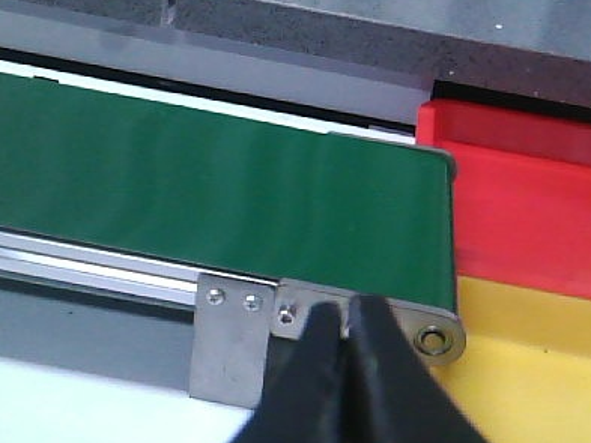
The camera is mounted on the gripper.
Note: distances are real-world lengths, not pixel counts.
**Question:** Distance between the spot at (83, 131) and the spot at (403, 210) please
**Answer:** 7.0 in

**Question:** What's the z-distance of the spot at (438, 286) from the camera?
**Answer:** 12.7 in

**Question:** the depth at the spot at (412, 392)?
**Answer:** 3.4 in

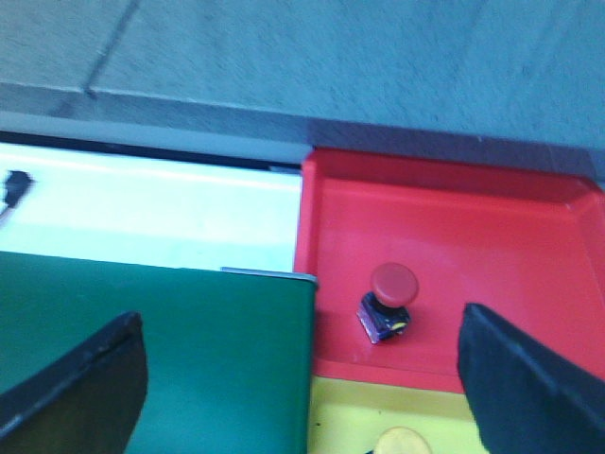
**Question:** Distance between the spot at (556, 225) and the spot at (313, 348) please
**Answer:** 13.1 in

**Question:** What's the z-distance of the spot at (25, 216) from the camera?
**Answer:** 18.6 in

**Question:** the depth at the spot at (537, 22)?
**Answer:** 23.6 in

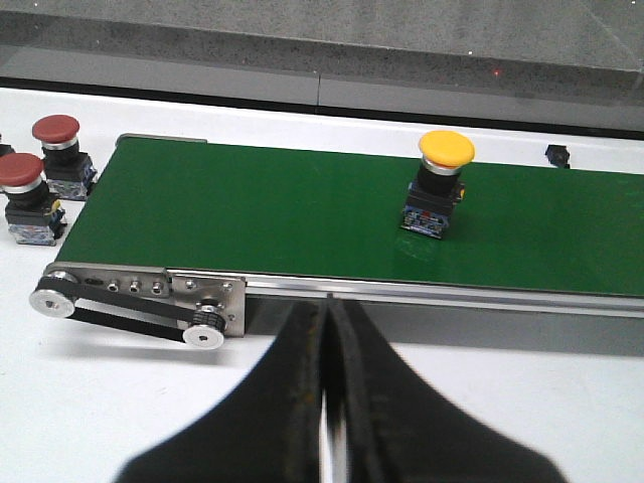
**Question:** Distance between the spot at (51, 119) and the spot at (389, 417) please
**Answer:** 18.1 in

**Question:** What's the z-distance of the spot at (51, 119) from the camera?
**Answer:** 17.3 in

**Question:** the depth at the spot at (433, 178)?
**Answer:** 13.5 in

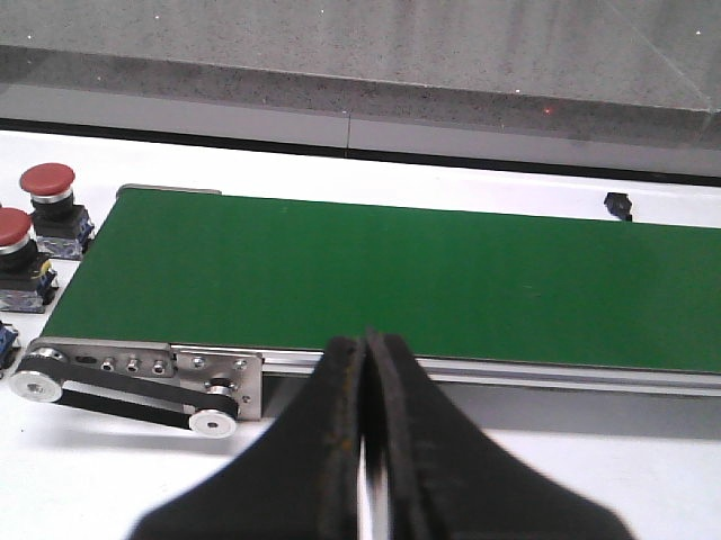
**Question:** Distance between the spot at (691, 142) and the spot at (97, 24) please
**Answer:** 25.5 in

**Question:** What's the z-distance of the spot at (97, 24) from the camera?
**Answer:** 23.5 in

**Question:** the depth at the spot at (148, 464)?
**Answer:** 13.3 in

